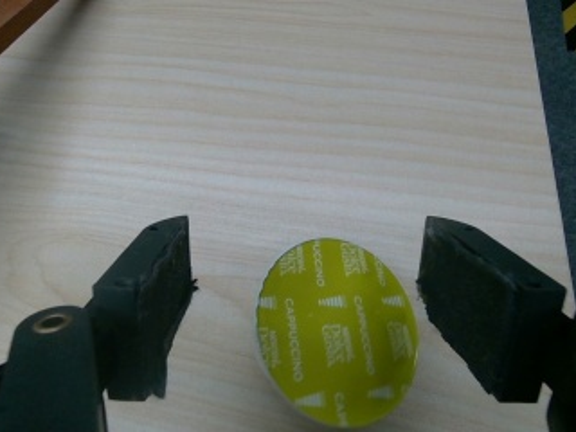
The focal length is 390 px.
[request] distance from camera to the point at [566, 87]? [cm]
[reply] The depth is 115.7 cm.
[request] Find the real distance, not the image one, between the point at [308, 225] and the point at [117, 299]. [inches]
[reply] Straight line: 4.1 in.
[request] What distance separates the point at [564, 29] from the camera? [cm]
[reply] The depth is 126.7 cm.
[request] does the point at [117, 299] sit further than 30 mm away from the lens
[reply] yep
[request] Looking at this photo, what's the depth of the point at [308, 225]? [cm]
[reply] That's 16.4 cm.
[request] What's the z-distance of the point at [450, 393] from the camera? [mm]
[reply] Roughly 132 mm from the viewpoint.
